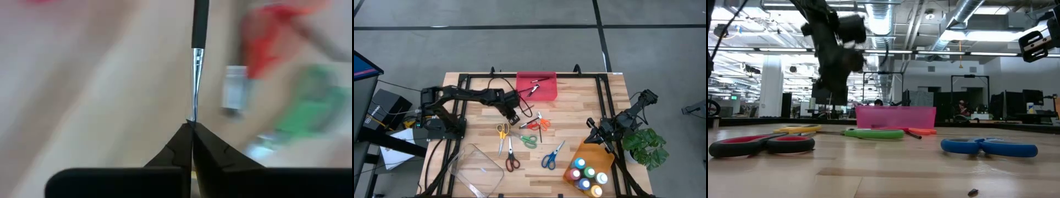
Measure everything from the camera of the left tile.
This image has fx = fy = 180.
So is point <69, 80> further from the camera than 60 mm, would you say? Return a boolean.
True
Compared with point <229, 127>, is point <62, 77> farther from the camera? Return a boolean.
False
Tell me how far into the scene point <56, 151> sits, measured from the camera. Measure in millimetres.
140 mm.
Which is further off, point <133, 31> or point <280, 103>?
Point <280, 103>.
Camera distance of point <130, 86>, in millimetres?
148 mm.
